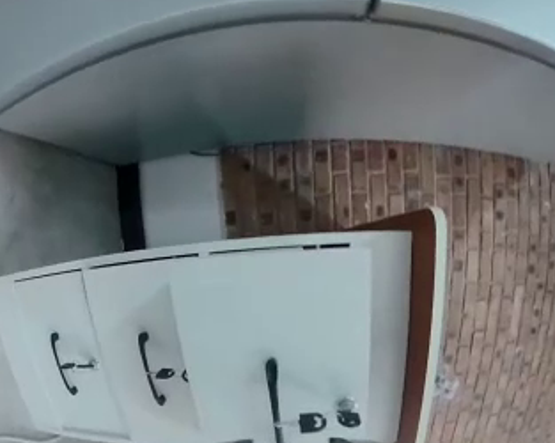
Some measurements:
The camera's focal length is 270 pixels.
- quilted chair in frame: No
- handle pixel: 275,406
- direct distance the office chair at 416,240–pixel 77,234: Not in the image
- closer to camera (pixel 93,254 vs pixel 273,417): Pixel 273,417
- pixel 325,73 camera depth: 47.3 cm
